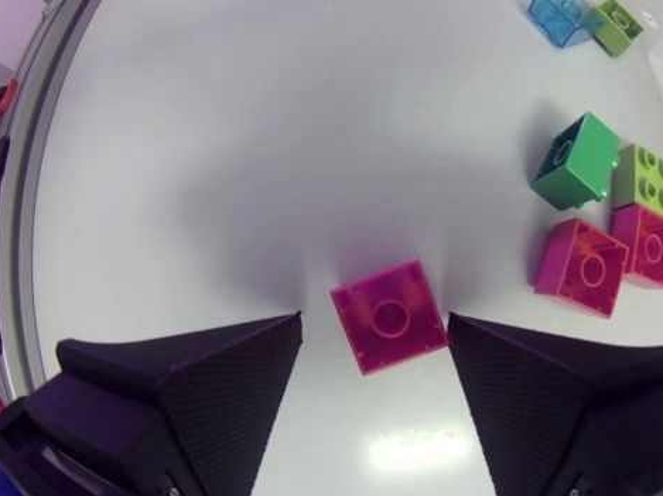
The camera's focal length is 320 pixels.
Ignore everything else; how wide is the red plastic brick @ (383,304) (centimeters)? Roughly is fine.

3 centimeters wide.

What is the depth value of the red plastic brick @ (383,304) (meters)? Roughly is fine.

That's 0.11 meters.

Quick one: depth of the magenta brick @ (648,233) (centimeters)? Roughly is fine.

Its depth is about 11 centimeters.

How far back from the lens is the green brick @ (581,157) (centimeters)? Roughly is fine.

Looks like 10 centimeters.

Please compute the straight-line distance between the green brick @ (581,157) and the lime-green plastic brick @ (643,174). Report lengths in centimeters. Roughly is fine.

Looks like 5 centimeters.

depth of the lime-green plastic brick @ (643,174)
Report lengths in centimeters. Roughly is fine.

11 centimeters.

